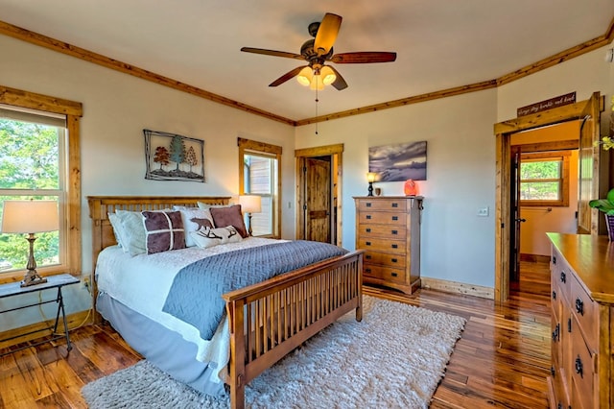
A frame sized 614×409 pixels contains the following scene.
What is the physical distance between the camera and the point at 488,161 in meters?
3.64

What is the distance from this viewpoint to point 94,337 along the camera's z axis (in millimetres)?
2646

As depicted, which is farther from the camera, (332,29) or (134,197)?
(134,197)

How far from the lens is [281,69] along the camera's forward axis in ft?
10.5

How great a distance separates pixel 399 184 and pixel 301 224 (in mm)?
1976

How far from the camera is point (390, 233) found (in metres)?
3.92

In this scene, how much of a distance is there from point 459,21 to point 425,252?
2.84 m

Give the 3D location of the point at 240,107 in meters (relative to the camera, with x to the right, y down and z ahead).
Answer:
(-1.01, -1.47, 4.41)

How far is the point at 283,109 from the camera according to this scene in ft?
15.5

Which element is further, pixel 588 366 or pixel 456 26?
pixel 456 26

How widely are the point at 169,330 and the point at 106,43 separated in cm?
264

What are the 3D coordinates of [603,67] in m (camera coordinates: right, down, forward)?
(2.60, -1.20, 2.55)

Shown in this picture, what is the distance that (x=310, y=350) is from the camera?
2.40 meters

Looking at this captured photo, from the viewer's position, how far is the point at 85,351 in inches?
94.6

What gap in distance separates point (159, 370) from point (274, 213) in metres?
3.21

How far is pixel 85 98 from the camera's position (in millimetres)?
2887

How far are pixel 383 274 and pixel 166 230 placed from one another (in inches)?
109

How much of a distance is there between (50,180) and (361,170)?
383cm

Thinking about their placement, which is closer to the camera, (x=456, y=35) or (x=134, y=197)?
(x=456, y=35)

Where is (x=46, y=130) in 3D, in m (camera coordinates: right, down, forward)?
(-2.42, -0.69, 2.71)

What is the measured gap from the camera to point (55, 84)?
8.86 ft

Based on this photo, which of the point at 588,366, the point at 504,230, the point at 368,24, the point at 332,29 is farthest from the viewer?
the point at 504,230

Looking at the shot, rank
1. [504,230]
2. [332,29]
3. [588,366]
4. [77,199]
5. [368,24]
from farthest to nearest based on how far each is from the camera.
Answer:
[504,230], [77,199], [368,24], [332,29], [588,366]
